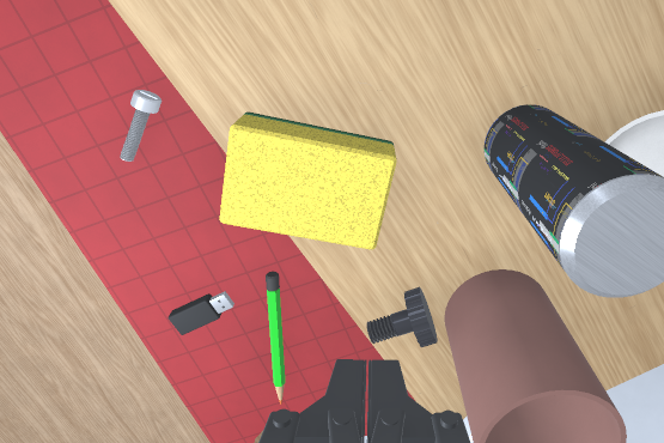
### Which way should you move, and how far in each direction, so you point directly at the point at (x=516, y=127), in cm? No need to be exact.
For the TCP to aim directly at the point at (x=516, y=127), the required in-plane correction is 8 centimetres to the right and 5 centimetres up.

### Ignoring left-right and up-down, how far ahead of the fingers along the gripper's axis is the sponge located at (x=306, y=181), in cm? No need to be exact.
Along where the gripper points, the separation between its tips and the sponge located at (x=306, y=181) is 14 centimetres.

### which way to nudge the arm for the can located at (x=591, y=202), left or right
The can located at (x=591, y=202) lies to the gripper's right.

